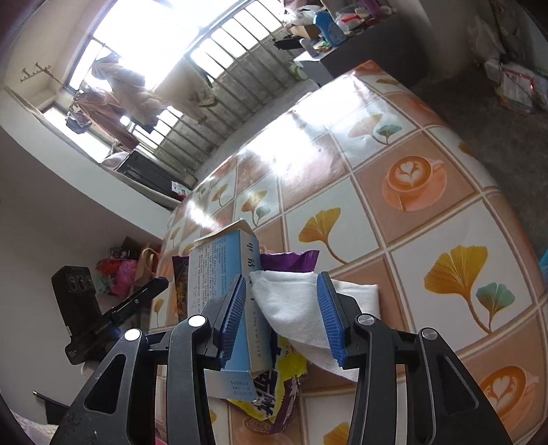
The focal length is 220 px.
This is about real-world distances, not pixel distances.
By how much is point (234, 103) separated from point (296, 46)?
99.7 cm

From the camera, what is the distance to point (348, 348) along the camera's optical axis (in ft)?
0.215

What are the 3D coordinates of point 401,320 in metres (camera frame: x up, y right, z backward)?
(-0.073, 0.094, -0.129)

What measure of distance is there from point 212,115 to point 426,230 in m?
2.441

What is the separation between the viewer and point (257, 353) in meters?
0.151

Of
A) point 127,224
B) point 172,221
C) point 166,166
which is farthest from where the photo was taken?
point 166,166

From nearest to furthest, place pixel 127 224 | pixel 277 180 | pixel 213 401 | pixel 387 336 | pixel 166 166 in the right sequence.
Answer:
1. pixel 387 336
2. pixel 213 401
3. pixel 277 180
4. pixel 127 224
5. pixel 166 166

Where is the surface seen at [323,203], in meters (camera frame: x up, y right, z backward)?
(0.022, 0.056, -0.241)

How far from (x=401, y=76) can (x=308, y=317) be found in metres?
1.233

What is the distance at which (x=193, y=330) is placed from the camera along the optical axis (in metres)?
0.071

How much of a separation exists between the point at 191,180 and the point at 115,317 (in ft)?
7.336

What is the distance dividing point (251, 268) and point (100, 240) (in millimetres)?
1604

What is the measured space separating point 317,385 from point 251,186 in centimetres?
31.2

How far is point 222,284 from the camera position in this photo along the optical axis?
188 mm

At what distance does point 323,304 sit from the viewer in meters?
0.099

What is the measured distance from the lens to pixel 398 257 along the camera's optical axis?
15.4 centimetres

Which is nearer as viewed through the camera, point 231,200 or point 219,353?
point 219,353

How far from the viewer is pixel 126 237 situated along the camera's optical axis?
1.257 metres

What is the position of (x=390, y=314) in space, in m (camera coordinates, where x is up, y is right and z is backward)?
(-0.070, 0.089, -0.138)

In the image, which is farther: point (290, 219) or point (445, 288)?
point (290, 219)

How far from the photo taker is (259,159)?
0.403 m

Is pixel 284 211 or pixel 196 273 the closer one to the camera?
pixel 196 273

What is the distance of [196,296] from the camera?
19.8cm
